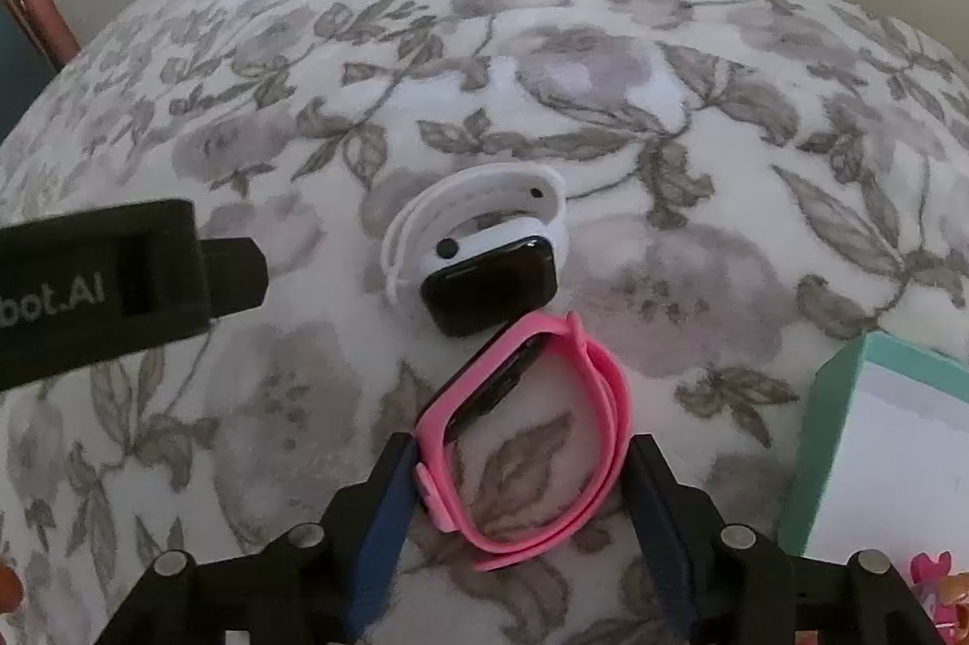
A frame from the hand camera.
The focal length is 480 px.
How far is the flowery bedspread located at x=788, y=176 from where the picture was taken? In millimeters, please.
154 mm.

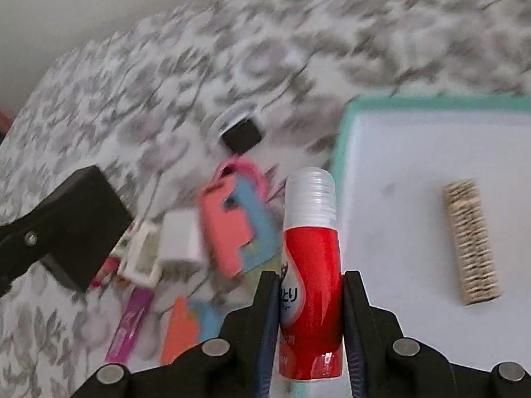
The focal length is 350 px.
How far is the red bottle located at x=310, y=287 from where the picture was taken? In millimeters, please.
106 mm.

